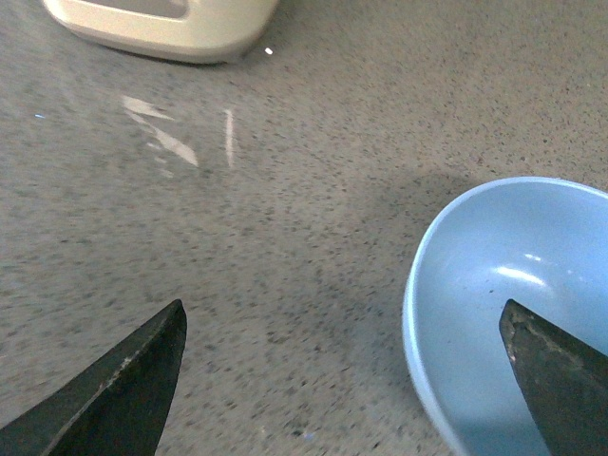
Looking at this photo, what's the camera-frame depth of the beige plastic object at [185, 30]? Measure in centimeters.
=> 22
